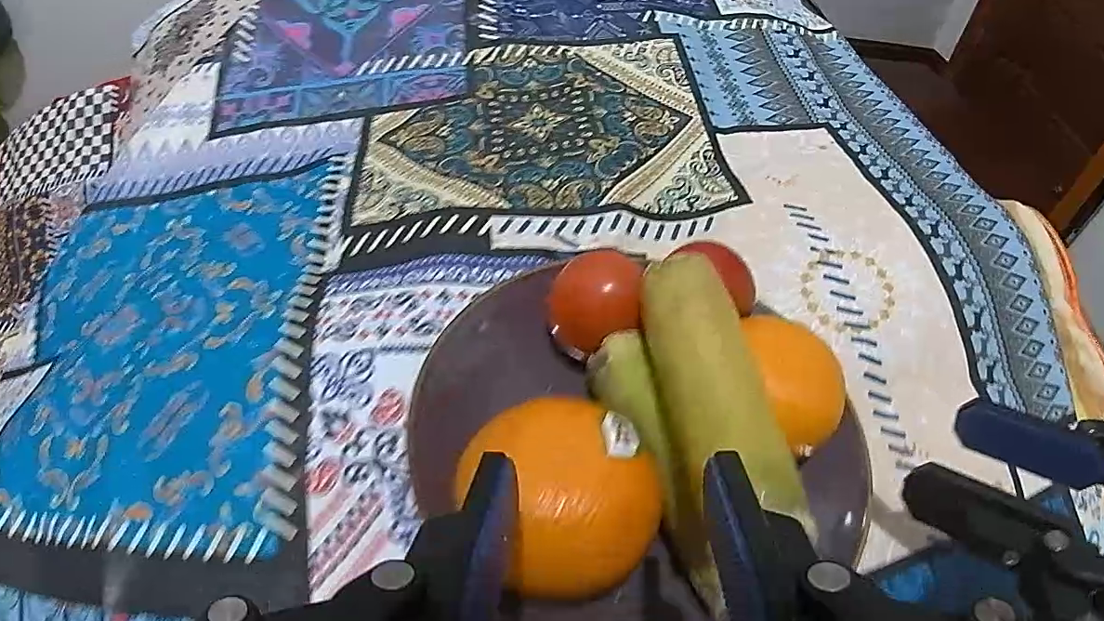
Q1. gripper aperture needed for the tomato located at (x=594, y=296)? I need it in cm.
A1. 4.4

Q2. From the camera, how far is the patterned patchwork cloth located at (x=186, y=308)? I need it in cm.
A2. 23.7

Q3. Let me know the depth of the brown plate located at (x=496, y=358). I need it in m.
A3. 0.235

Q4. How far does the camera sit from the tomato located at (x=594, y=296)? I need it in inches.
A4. 8.9

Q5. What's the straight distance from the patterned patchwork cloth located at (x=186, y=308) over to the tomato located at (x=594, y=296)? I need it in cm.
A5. 21.6

